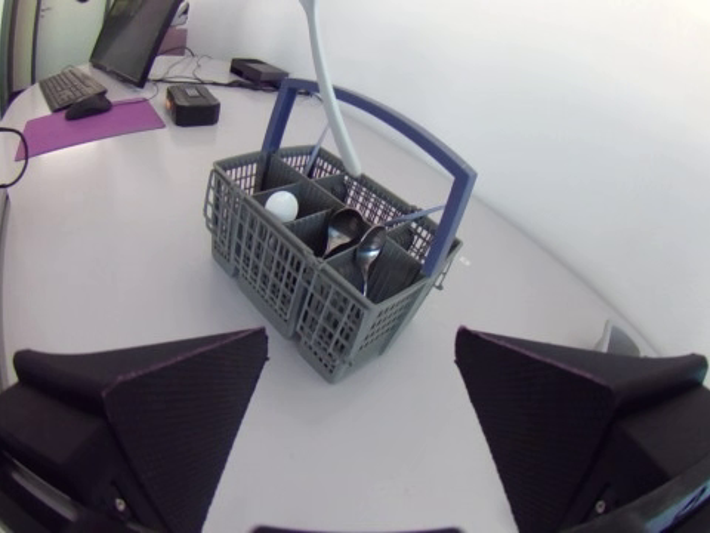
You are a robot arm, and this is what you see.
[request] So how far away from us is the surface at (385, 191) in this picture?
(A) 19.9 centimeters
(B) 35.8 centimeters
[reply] B
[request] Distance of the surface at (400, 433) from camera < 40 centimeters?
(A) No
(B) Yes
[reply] B
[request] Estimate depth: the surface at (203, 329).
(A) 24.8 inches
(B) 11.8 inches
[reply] B
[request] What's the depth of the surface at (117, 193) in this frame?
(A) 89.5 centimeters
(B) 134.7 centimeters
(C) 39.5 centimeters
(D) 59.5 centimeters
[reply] C
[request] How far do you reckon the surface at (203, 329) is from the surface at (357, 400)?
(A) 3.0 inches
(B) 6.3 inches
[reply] B
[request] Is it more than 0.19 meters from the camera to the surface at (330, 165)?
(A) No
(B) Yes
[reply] B
